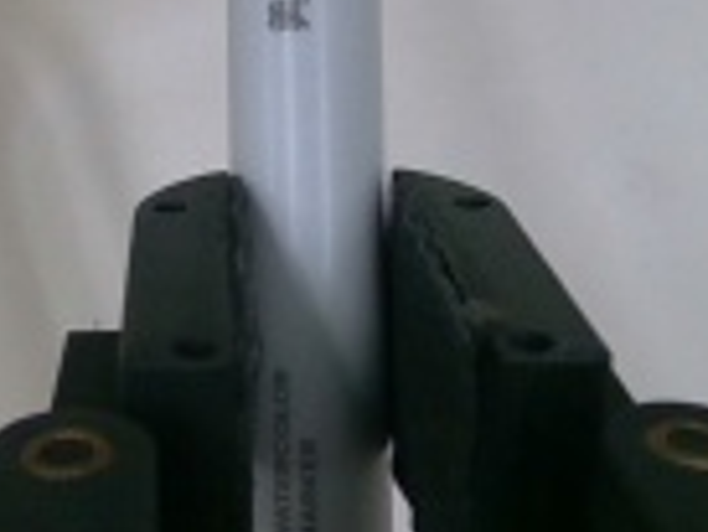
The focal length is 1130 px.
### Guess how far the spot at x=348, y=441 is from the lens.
~9.5 cm

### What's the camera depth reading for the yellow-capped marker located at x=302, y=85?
~9.5 cm

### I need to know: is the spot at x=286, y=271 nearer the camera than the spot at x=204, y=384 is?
no

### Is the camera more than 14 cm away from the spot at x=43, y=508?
no

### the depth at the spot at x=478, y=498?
~7.7 cm

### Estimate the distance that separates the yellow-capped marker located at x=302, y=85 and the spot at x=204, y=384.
~3.3 cm

